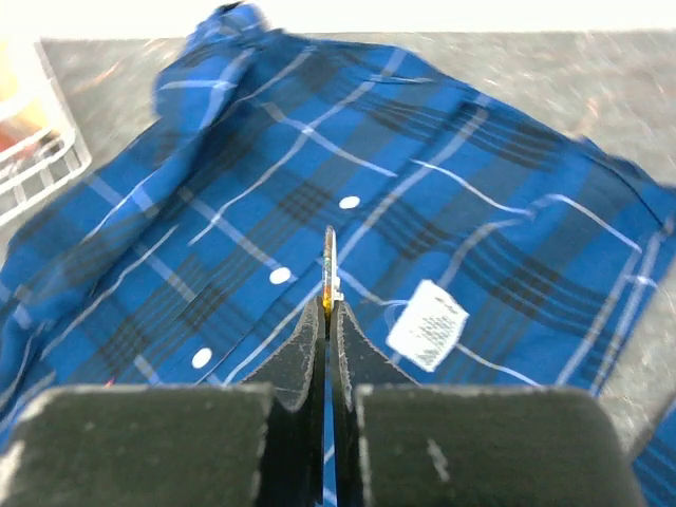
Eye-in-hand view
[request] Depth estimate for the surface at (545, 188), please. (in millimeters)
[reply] Roughly 292 mm.
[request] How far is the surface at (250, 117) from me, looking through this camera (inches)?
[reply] 16.6 in, roughly.
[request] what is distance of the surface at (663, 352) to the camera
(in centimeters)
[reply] I'd estimate 26.0 cm.
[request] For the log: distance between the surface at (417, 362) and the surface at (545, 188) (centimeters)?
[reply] roughly 15.3 cm
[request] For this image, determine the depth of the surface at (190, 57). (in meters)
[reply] Roughly 0.419 m from the viewpoint.
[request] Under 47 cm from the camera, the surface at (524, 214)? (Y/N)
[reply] Y.
